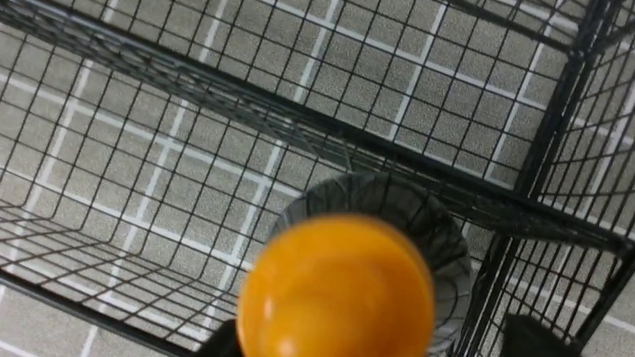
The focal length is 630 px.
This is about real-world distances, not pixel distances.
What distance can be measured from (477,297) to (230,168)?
0.428ft

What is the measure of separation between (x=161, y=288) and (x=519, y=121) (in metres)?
0.185

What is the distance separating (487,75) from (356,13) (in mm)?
67

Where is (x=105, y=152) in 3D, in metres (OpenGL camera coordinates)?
(-0.099, 0.012, -0.301)

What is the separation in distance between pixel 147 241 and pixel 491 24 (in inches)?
7.45

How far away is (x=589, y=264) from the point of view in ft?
0.939

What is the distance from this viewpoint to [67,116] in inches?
11.92

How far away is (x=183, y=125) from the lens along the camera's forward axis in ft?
0.978

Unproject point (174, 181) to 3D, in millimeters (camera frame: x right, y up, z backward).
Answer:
(-67, -1, -299)

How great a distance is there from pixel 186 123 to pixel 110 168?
41 millimetres

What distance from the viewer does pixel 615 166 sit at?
0.287 meters

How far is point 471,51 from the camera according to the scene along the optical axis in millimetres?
289

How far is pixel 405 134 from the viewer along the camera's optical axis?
11.42 inches

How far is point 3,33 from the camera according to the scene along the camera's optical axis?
30.5 centimetres

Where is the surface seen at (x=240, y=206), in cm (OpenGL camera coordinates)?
(-3.6, -1.3, -29.8)

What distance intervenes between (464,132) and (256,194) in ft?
0.334

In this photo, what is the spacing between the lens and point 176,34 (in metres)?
0.293

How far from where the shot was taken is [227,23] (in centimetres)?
29.5
